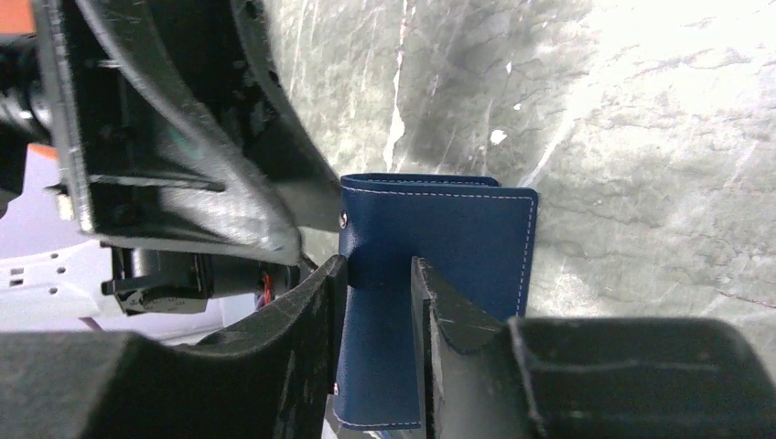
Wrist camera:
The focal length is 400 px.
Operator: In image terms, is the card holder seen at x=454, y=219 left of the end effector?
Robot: nope
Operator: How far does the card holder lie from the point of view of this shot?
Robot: Depth: 5.7 in.
